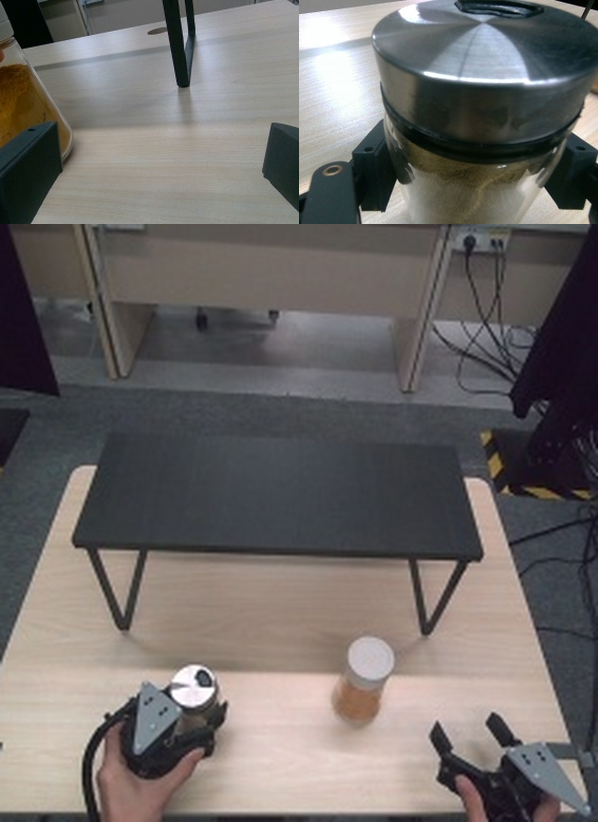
Need depth of the spot at column 297, row 73 from the camera. Answer: Close to 195 mm.
Need depth of the spot at column 137, row 211 from the camera. Answer: Close to 112 mm.
Need depth of the spot at column 235, row 154 from the camera. Answer: Close to 132 mm.
Need depth of the spot at column 251, row 73 from the camera. Answer: Close to 211 mm.
